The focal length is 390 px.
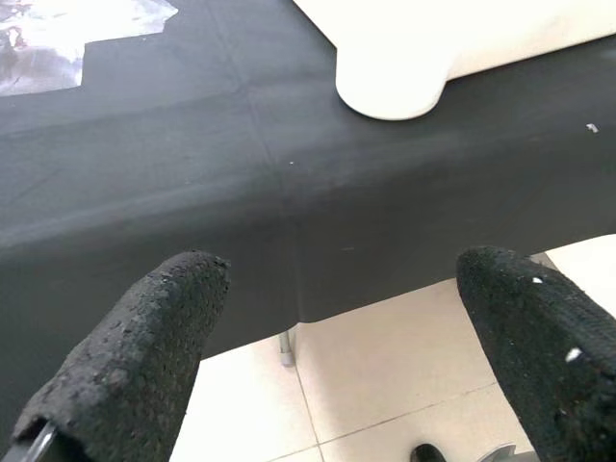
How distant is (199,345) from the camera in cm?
8.3

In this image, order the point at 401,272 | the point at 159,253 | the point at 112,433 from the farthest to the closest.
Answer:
the point at 401,272
the point at 159,253
the point at 112,433

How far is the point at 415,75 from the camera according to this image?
20.6cm

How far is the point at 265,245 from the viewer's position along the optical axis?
0.225 metres

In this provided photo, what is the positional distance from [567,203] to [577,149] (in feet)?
0.144

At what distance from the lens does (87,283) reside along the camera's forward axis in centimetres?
21.0

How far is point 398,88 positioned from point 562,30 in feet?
0.425

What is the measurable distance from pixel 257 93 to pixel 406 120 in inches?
3.64

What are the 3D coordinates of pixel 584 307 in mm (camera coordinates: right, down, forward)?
(47, 13, 67)

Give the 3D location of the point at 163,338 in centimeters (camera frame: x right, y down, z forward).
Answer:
(-2.5, 1.8, 6.5)

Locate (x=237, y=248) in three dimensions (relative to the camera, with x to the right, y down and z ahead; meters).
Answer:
(-0.043, 0.010, 0.222)

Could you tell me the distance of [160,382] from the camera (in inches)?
2.47

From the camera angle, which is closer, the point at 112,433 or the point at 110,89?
the point at 112,433

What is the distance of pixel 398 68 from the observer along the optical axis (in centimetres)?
20.3

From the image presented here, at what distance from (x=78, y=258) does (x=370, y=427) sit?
718 millimetres

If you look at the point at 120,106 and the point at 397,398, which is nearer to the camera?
the point at 120,106

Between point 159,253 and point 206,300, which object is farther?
point 159,253

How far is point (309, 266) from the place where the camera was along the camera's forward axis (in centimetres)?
24.6

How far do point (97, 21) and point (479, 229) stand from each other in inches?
11.79

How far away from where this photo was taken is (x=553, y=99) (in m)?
0.243

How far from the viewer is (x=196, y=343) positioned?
8.1cm

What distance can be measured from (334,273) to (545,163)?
0.480 feet

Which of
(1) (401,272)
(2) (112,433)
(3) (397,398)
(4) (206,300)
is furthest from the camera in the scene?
(3) (397,398)
